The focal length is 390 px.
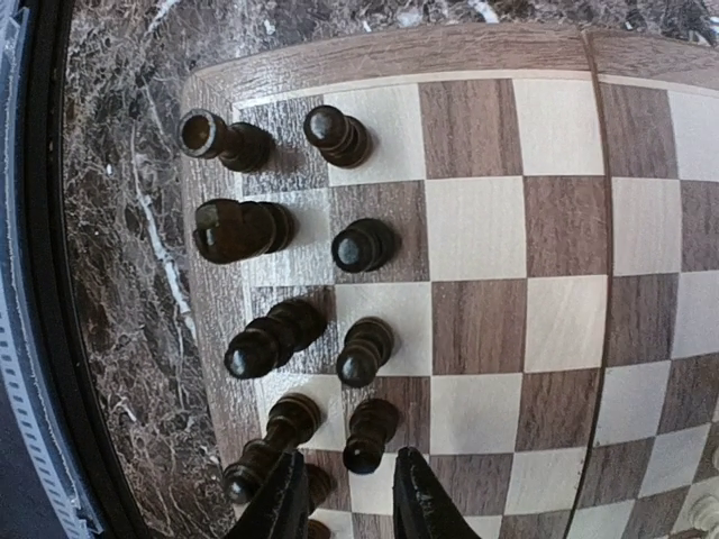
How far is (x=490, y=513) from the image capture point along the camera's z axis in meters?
0.12

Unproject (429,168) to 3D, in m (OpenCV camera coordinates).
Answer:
(0.024, -0.030, 0.110)

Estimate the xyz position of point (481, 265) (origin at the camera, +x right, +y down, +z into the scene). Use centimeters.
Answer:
(3.9, -0.1, 11.0)

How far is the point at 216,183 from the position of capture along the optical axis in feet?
0.41

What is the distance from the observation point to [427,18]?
4.97 inches

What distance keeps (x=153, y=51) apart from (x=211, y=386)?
0.16 m

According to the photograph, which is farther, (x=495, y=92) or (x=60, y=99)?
(x=60, y=99)

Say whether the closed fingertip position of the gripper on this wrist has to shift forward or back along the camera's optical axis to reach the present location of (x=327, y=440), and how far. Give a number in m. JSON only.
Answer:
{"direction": "forward", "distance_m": 0.036}

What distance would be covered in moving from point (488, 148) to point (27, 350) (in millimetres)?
289

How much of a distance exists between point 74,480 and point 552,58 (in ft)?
1.18

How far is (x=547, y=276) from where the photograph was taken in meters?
0.11

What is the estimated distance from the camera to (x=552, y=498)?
113 mm

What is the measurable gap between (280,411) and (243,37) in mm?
151

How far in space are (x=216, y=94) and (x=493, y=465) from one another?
16.3 centimetres

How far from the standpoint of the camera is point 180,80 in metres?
0.15

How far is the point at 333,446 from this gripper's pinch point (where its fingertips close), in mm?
38

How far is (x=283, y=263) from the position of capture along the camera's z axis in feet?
0.41

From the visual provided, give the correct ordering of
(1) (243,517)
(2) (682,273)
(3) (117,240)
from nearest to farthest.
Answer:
(1) (243,517), (2) (682,273), (3) (117,240)

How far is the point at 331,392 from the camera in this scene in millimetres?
126

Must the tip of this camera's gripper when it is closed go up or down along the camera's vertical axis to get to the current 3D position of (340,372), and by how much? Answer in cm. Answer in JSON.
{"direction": "up", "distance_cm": 2.6}

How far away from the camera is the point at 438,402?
0.12 m

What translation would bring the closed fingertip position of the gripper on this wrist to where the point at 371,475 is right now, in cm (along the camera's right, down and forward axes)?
(0.8, 2.3, 3.4)

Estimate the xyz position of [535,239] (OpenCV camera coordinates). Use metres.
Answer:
(0.056, -0.009, 0.106)

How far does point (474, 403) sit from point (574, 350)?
3.7cm

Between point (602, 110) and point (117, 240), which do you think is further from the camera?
point (117, 240)

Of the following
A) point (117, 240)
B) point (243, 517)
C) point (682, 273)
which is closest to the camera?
point (243, 517)

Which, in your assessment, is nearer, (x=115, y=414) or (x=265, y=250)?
(x=265, y=250)
